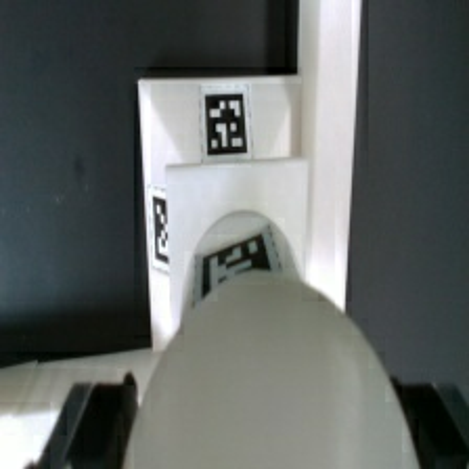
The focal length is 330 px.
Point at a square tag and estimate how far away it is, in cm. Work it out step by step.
Location: (225, 109)
Edge pixels: (202, 123), (250, 123)
Apparent span = 250 − 202 = 48 px
True span ≈ 2.4 cm
Distance from the camera = focal length × true span ÷ apparent span = 330 × 2.4 ÷ 48 = 16.5 cm
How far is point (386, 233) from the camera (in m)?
0.21
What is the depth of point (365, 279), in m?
0.21
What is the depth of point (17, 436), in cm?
16.3
